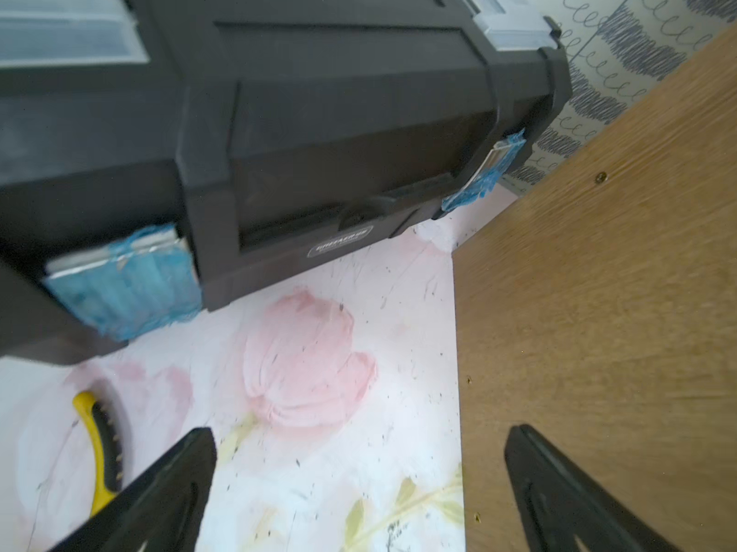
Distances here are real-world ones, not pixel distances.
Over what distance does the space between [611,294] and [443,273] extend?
0.18 m

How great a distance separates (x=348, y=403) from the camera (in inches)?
10.19

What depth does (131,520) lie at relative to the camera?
0.205 feet

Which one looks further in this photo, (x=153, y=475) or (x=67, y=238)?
(x=67, y=238)

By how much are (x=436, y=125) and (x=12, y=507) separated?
310mm

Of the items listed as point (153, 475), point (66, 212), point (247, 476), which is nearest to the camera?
point (153, 475)

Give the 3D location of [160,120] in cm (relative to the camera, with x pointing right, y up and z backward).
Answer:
(-6.9, 4.8, -9.9)

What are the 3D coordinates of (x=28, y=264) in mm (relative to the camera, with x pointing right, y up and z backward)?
(-114, 4, -101)

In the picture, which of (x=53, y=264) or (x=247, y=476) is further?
(x=247, y=476)

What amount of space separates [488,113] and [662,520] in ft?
0.69

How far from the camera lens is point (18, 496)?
17.2 centimetres

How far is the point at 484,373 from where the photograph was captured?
269 millimetres

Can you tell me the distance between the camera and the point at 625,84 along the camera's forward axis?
347 millimetres

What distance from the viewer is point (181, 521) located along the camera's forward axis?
0.08 meters

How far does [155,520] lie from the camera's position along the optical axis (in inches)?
2.74

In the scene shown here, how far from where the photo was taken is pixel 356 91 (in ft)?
0.45

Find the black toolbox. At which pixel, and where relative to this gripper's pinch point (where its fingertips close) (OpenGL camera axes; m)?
[307,142], offset (-0.024, 0.101, -0.033)

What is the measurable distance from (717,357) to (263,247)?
210mm
